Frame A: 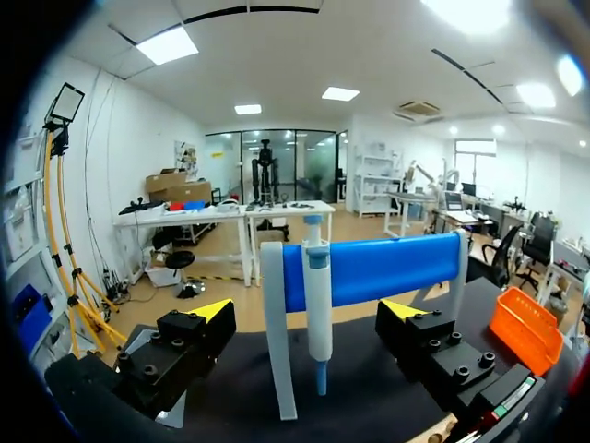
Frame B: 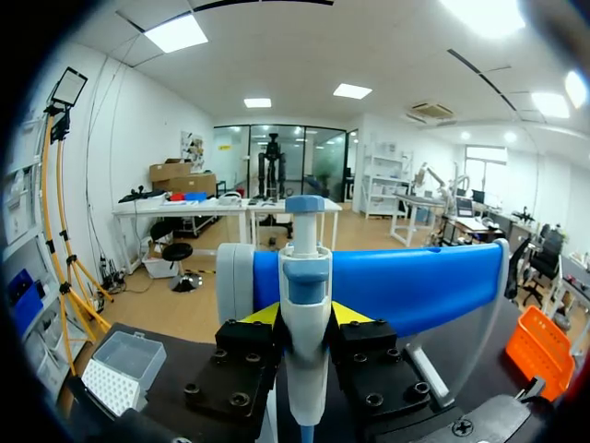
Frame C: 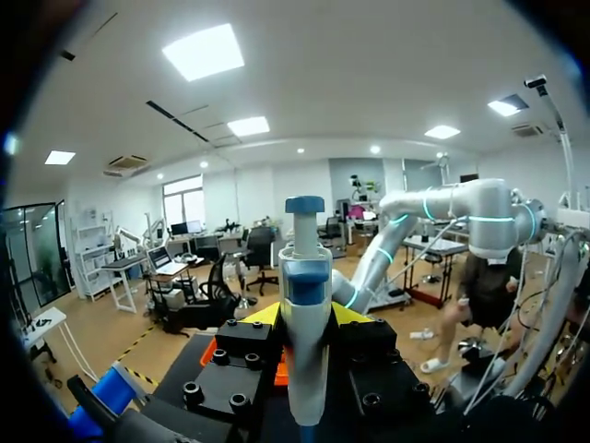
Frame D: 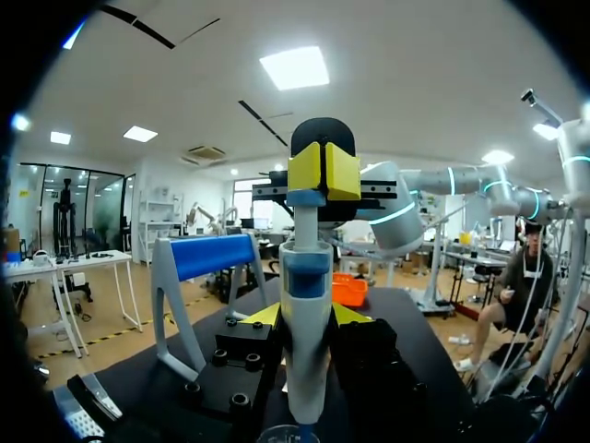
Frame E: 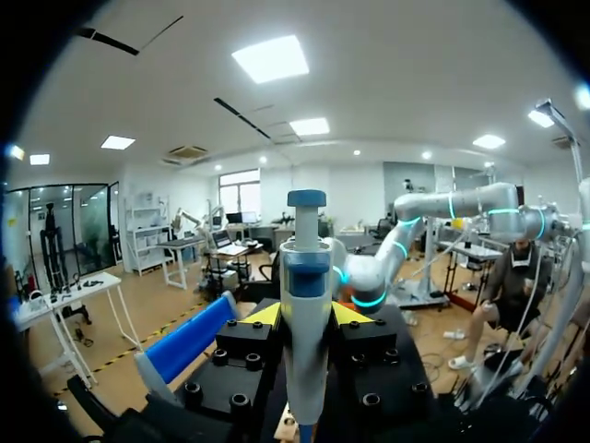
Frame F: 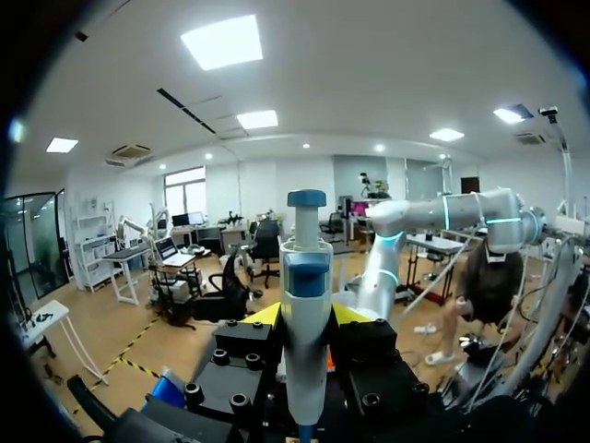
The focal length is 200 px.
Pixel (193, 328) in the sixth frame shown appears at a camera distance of 5.6 ft.
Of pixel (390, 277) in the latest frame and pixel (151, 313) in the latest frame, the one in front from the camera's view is pixel (390, 277) in the latest frame.
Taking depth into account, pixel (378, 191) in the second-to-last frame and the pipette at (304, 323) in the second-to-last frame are 18.4 ft apart.
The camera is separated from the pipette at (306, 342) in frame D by 0.3 ft.
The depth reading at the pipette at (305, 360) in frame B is 0.3 ft.
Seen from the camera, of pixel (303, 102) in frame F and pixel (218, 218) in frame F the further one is pixel (218, 218) in frame F.
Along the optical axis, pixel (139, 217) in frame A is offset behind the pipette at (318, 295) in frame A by 4.1 ft.
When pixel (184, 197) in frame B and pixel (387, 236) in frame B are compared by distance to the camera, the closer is pixel (184, 197) in frame B.
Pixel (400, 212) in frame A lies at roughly 15.2 ft from the camera.
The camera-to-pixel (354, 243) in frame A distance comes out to 0.7 ft.
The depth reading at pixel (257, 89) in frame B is 9.8 ft.
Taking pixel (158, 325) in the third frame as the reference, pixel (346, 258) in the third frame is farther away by 8.8 ft.
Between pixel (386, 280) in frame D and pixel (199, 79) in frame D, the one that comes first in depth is pixel (199, 79) in frame D.
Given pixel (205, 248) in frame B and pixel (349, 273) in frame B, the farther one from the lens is pixel (205, 248) in frame B.
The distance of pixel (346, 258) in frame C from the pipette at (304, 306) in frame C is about 14.8 ft.
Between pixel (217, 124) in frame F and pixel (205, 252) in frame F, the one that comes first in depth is pixel (205, 252) in frame F.
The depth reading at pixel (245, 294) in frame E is 5.2 ft.
